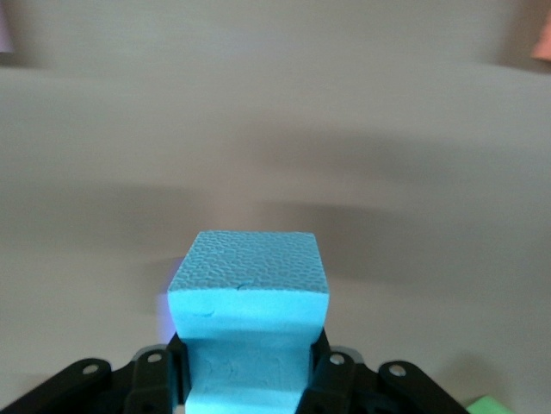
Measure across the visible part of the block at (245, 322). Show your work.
Actual span ≈ 5.7 cm
Edges: (174, 322), (324, 322)
Span in the image = 324 − 174 = 150 px
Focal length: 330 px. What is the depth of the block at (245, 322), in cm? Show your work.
Depth = focal length × actual span ÷ span in the image = 330 × 5.7 ÷ 150 = 12.5 cm
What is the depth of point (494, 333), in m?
0.36
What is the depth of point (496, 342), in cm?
36.9
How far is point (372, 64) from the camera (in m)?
0.26
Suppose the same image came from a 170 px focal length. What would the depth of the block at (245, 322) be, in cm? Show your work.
Depth = focal length × actual span ÷ span in the image = 170 × 5.7 ÷ 150 = 6.5 cm
